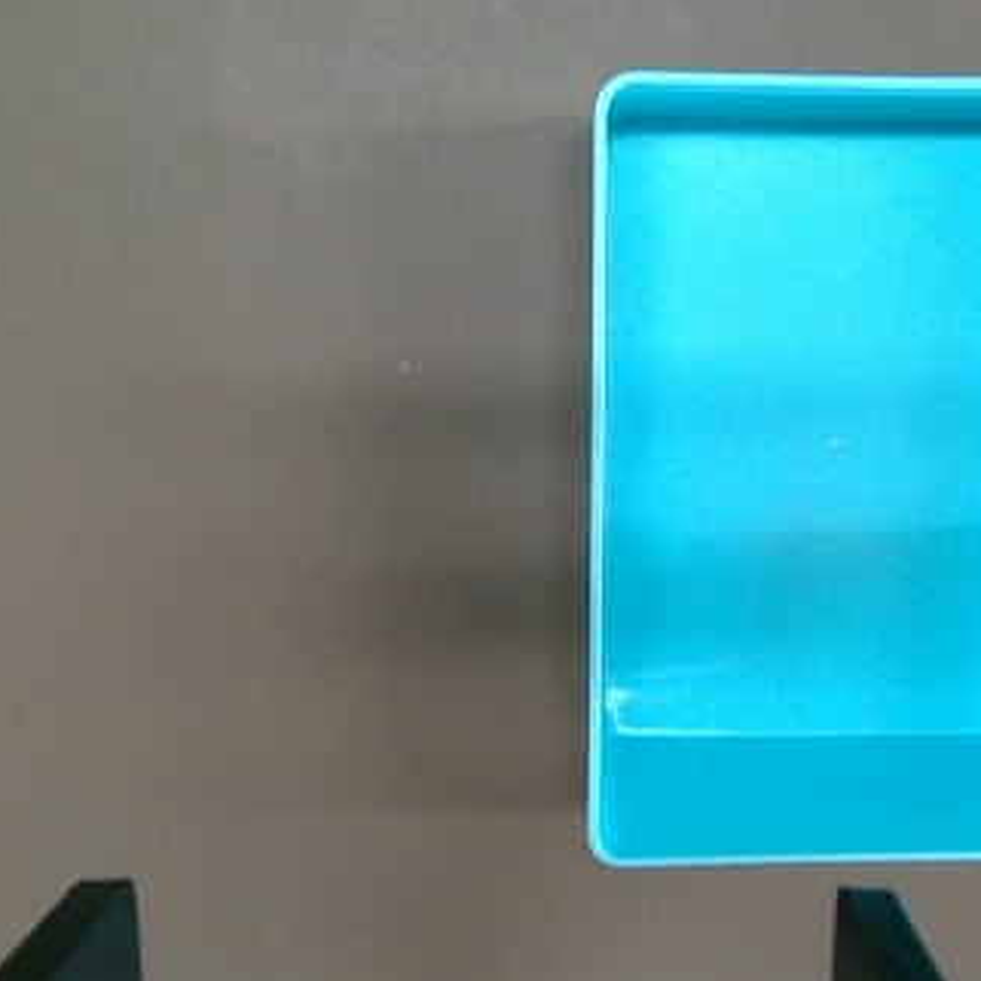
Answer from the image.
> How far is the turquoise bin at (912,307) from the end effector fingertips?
439 millimeters.
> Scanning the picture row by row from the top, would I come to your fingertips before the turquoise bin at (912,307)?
No.
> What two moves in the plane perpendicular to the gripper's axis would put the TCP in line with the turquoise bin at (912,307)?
Right: 169 millimeters and up: 98 millimeters.
